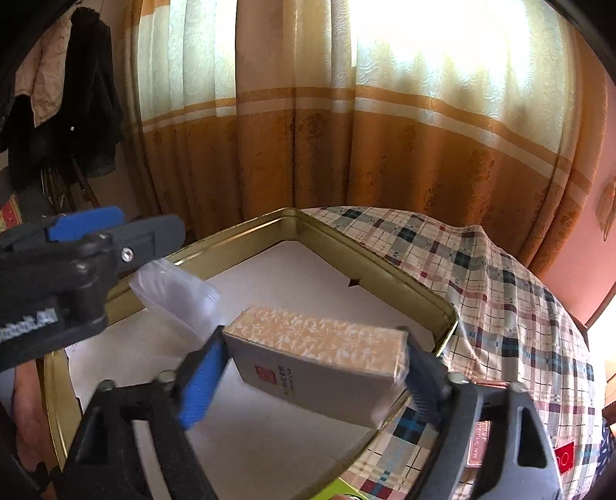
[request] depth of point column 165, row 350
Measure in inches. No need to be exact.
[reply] Roughly 6 in from the viewpoint.
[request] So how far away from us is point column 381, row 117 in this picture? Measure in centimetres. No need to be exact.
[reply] Depth: 46 cm.
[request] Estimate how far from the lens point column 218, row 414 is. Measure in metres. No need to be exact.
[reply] Somewhere near 0.13 m.
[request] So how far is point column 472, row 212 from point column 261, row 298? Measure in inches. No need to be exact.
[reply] The distance is about 20 in.
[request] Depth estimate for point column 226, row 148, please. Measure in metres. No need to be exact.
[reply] About 0.71 m.
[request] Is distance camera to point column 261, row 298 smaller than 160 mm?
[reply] nope
